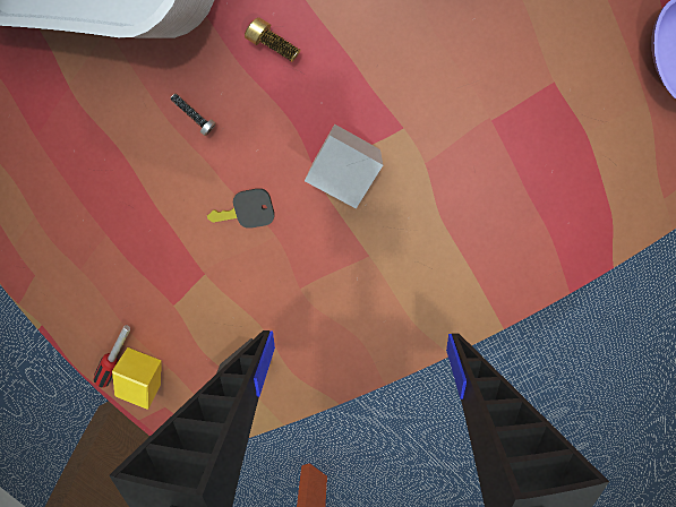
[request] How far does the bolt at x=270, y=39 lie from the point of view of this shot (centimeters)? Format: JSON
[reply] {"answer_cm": 21.4}
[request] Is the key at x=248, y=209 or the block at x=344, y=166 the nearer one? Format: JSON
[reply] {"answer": "block"}
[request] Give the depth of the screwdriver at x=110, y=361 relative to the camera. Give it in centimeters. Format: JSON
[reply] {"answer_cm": 34.5}
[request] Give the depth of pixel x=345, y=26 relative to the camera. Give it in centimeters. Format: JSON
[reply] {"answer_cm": 21.8}
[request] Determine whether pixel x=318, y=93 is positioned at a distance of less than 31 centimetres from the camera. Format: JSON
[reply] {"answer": true}
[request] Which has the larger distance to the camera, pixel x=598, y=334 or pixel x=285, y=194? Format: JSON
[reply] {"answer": "pixel x=598, y=334"}
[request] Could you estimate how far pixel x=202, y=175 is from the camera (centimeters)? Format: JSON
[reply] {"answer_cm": 26.8}
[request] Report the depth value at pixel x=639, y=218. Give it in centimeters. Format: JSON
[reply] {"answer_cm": 26.0}
